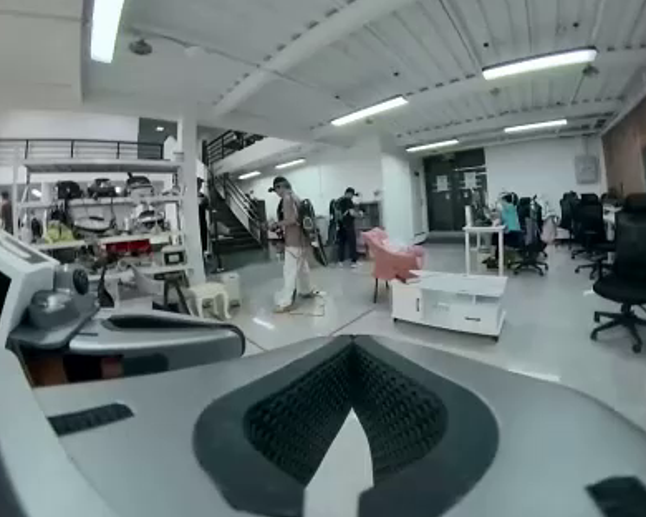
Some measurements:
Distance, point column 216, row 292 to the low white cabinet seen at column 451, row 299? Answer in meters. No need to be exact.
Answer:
approx. 2.4 meters
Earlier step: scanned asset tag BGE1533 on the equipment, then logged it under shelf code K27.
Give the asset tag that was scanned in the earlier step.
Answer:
BGE1533
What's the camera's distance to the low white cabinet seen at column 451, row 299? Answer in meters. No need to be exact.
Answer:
approx. 2.0 meters
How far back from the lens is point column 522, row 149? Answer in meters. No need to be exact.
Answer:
approx. 4.2 meters
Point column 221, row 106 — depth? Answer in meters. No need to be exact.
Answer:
approx. 3.2 meters
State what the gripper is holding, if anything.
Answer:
Nothing visible
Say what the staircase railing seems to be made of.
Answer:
Black metal
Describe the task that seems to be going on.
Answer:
Unclear; people are standing in a workshop-like office
